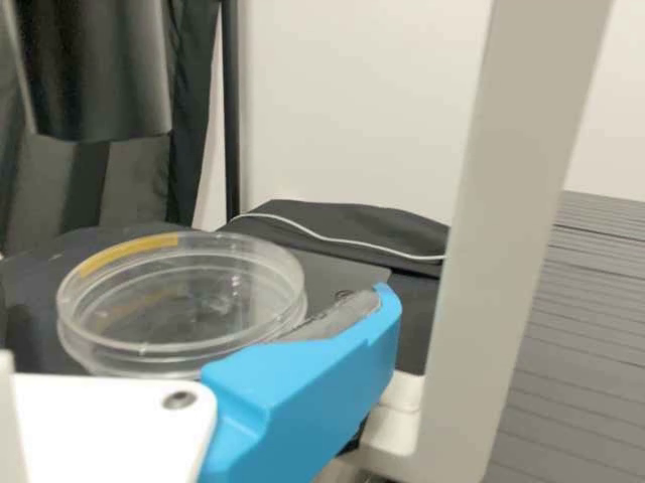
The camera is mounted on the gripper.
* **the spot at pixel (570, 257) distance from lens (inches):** 14
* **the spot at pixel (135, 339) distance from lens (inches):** 7
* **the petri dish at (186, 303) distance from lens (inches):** 8
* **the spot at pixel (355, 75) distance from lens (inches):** 31
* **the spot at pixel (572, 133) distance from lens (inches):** 4
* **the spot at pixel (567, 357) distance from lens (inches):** 9
